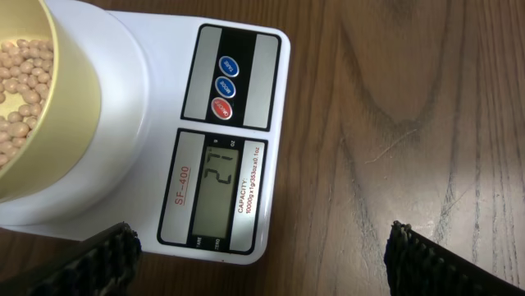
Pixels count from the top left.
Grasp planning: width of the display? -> 0.8 inches
